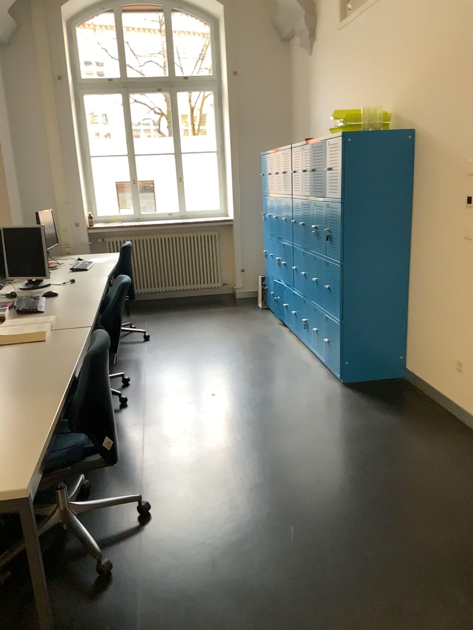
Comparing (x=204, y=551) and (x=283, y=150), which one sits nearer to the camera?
(x=204, y=551)

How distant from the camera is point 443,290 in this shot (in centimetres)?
325

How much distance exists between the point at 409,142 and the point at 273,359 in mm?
1952

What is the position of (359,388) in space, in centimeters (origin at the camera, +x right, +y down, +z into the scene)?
(88, 57, 370)

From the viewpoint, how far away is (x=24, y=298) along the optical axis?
3518mm

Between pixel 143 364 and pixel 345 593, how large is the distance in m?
2.78

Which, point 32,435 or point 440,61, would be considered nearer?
point 32,435

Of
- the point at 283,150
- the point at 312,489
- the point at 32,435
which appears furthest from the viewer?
the point at 283,150

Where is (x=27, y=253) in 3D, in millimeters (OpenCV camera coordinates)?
(-1636, -429, 4117)

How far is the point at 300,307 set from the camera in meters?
4.50

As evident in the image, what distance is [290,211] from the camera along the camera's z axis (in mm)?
4480

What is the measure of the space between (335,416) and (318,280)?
1.17 m

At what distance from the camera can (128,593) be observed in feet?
6.40

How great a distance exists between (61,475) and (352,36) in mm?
3889

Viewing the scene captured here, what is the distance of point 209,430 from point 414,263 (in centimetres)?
180

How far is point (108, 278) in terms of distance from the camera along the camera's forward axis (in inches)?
171

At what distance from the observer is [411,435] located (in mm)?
3006

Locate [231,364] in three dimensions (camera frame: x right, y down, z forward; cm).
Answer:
(-3, 46, 430)

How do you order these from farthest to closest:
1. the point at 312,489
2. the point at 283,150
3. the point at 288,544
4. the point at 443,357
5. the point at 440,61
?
the point at 283,150, the point at 443,357, the point at 440,61, the point at 312,489, the point at 288,544

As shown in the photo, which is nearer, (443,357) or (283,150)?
(443,357)

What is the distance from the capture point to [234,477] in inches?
105

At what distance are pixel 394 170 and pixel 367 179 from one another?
8.1 inches

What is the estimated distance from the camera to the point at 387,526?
2.24m
